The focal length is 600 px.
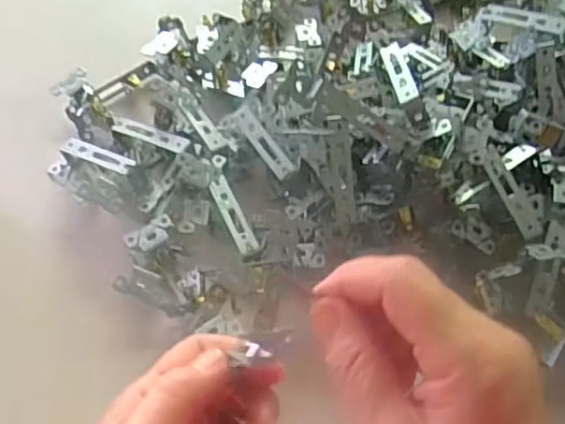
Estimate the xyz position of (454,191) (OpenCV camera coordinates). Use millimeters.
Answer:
(119, -14, 412)

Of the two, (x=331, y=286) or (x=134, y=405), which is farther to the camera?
(x=134, y=405)

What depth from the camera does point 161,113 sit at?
18.22 inches

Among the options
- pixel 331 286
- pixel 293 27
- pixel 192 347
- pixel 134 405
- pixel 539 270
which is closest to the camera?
pixel 331 286

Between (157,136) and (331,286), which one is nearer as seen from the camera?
(331,286)

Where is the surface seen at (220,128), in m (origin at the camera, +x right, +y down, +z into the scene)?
(-0.048, -0.065, 0.473)

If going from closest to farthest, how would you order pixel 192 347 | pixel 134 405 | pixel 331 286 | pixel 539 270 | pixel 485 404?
pixel 485 404 → pixel 331 286 → pixel 134 405 → pixel 192 347 → pixel 539 270

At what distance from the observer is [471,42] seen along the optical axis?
0.48 meters

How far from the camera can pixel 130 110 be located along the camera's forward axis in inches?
20.16

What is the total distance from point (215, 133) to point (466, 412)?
1.021 feet

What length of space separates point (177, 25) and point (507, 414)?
17.44 inches

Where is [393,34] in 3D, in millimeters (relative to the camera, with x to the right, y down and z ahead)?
(102, -164, 552)

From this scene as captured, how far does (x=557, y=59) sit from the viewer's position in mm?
439

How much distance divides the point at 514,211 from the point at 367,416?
214mm

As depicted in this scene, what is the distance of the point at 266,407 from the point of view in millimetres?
303

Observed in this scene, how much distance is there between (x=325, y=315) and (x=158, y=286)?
0.19 metres

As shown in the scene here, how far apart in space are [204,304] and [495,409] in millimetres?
230

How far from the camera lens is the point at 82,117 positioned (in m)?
0.49

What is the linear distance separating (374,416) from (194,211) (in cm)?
23.7

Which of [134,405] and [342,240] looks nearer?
[134,405]

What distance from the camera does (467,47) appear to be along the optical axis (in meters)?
0.48

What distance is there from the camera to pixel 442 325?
0.23 metres

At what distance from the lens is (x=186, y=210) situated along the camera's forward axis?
0.43 meters
